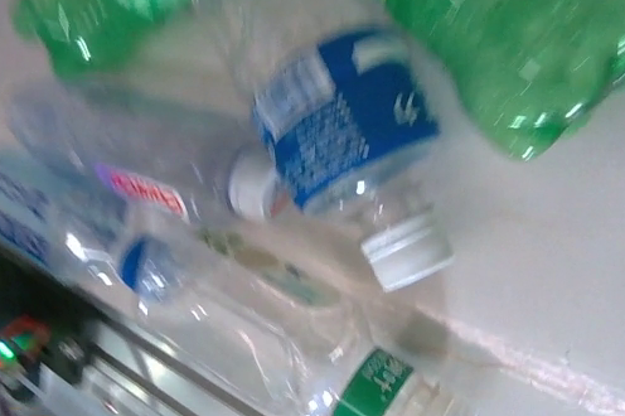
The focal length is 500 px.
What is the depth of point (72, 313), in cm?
36.6
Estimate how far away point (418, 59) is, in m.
0.20
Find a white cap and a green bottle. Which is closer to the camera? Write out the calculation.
White cap: pixel (407, 252), depth ≈ 18.1 cm
Green bottle: pixel (91, 15), depth ≈ 23.8 cm
Comparison: 18.1 < 23.8
Answer: white cap
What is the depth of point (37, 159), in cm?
29.6
